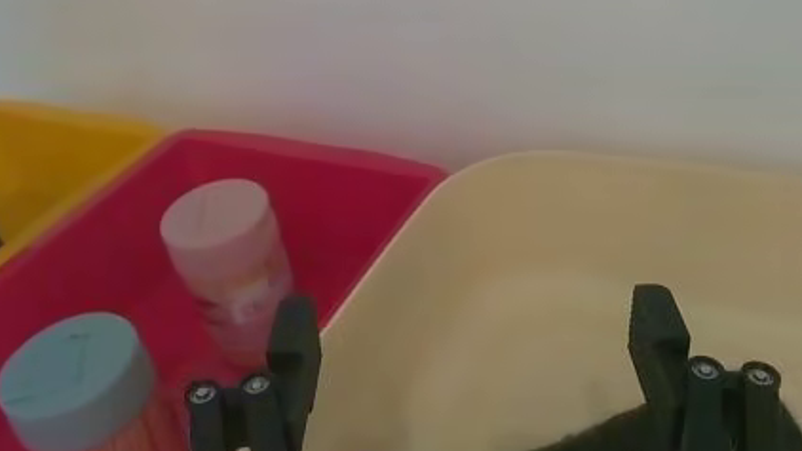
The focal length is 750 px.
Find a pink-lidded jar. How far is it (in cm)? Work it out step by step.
Location: (221, 238)
Opposite edges: (189, 288), (285, 257)
Size in pixels = √((285 - 189)² + (288 - 257)²) = 101 px
True size ≈ 4.4 cm
Distance = focal length × true size / size in pixels = 750 × 4.4 / 101 = 32.7 cm
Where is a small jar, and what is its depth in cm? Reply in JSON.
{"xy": [78, 396], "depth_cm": 25.7}
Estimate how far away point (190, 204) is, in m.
0.348
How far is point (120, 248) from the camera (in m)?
0.400
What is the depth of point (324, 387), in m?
0.276
